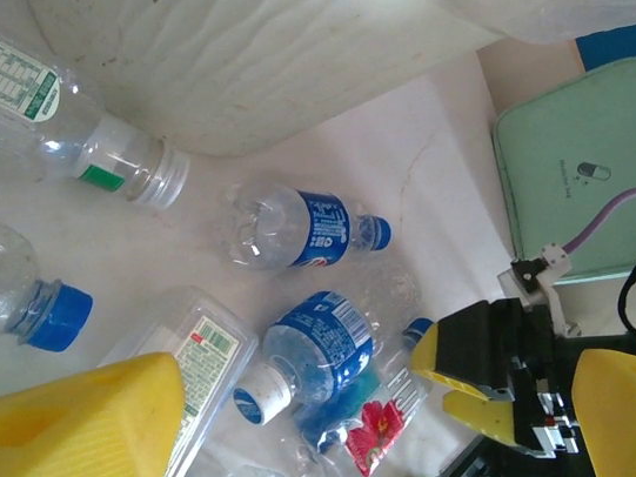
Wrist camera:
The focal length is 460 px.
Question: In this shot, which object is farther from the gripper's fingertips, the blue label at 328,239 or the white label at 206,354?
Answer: The blue label

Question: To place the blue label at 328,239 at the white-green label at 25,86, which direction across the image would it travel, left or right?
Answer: Left

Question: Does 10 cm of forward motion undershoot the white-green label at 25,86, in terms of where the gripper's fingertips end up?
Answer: Yep

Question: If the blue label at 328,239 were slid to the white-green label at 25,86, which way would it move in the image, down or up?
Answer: Up

